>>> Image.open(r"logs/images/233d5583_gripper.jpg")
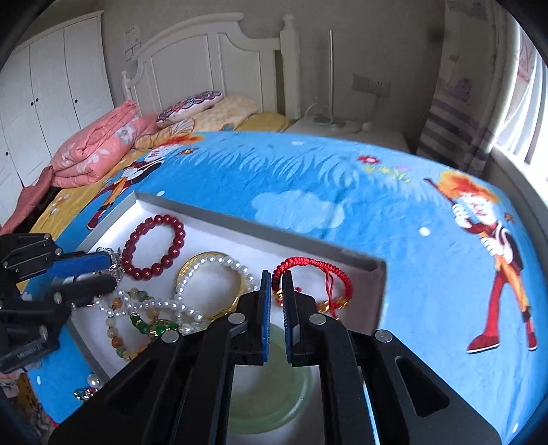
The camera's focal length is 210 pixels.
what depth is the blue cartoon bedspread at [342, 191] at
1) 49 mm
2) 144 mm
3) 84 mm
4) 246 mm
4
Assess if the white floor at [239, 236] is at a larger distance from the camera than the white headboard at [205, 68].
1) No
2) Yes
1
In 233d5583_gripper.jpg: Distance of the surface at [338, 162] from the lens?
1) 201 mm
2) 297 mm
2
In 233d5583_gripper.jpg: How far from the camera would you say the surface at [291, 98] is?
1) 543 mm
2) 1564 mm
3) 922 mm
3
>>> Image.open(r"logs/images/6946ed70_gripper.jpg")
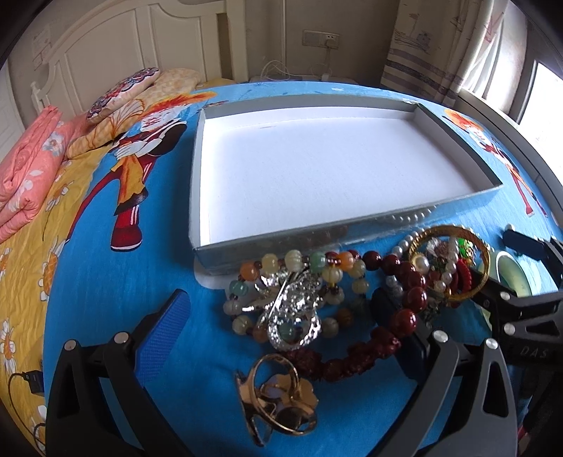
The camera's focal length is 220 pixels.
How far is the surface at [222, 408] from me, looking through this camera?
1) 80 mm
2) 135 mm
1
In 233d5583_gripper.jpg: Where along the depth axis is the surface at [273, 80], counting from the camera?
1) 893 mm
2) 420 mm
1
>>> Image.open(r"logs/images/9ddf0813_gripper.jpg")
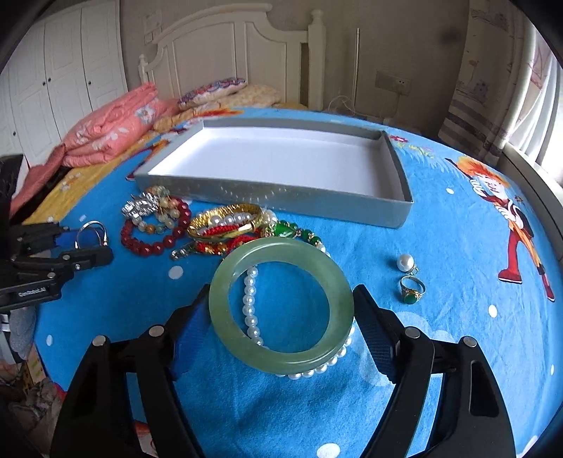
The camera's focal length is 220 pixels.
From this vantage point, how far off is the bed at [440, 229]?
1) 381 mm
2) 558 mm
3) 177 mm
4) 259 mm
3
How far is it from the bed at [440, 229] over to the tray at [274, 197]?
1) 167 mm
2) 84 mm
1
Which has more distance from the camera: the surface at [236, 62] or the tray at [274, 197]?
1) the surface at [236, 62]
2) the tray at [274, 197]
1
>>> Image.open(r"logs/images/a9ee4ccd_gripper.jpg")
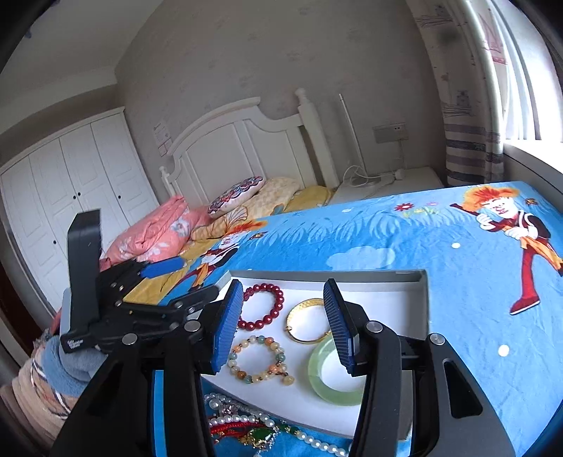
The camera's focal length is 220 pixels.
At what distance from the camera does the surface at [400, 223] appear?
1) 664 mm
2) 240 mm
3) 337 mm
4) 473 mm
3
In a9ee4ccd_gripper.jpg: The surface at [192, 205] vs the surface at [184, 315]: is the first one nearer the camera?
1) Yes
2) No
2
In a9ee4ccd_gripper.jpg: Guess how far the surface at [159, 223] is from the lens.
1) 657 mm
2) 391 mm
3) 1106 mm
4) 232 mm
3
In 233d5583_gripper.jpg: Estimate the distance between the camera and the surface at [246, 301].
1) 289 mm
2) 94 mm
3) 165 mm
2
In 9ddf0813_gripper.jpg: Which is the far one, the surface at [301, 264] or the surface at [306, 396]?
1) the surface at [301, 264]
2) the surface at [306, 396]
1
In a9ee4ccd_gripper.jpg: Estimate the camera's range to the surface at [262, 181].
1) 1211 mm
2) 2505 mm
1
